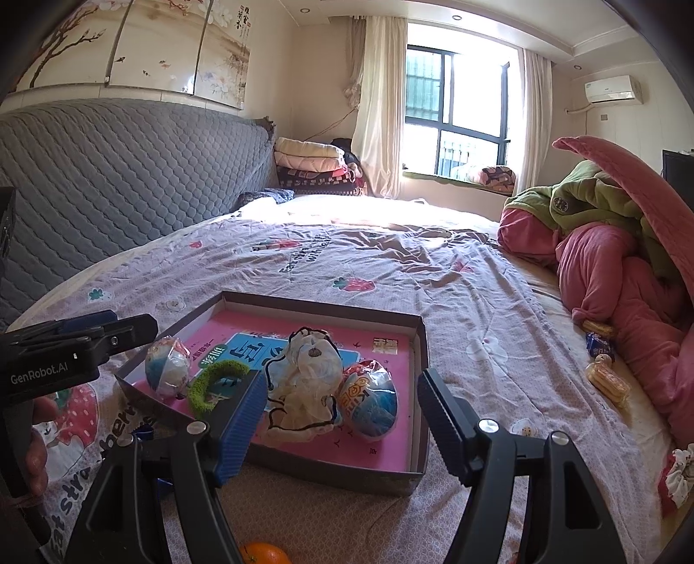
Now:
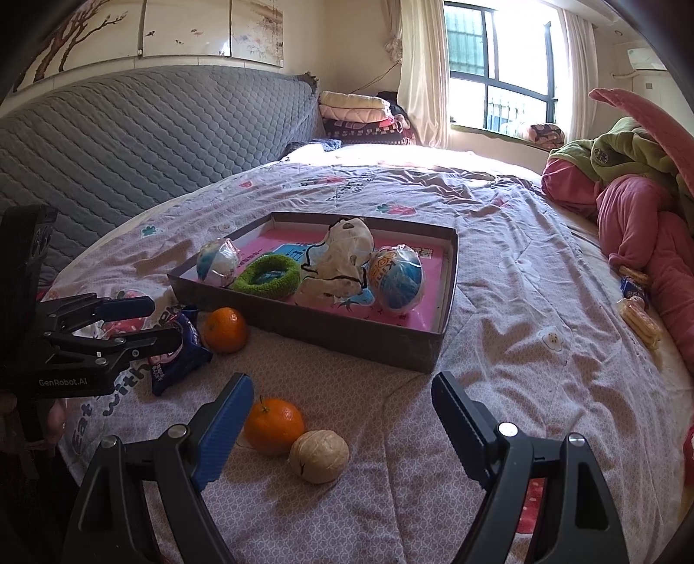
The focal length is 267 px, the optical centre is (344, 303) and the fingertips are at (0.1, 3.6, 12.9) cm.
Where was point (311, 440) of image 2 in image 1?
out of view
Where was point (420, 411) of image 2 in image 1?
[403, 539]
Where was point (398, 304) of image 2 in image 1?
[372, 434]
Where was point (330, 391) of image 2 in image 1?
[311, 527]
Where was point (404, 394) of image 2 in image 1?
[386, 522]
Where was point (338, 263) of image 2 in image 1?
[307, 401]
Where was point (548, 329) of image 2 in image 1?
[522, 423]
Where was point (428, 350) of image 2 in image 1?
[408, 485]
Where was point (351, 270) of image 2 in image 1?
[322, 411]
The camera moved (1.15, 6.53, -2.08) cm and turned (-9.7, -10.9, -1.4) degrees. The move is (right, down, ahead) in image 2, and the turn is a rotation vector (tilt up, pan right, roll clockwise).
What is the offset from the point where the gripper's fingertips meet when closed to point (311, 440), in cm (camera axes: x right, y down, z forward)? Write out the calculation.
Same point in image 1: out of view, so can't triangulate
Depth by eye ≈ 13.0 cm
Right of the camera ≈ -1.8 cm
Down from the camera ≈ 7.4 cm
From the fingertips = (right, down, depth) − fingertips = (-1.8, 7.4, 13.0) − (0.1, 3.6, 12.9) = (-1.9, 3.8, 0.1) cm
Would the fingertips close on that exact spot? no
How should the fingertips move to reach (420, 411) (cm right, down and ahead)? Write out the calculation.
Same point in image 1: (403, 539)
Lens distortion: too large to triangulate
Depth by eye ≈ 15.8 cm
Right of the camera ≈ 4.9 cm
Down from the camera ≈ 6.9 cm
From the fingertips = (right, down, depth) − fingertips = (4.9, 6.9, 15.8) − (0.1, 3.6, 12.9) = (4.8, 3.3, 2.9) cm
Would the fingertips close on that exact spot? no
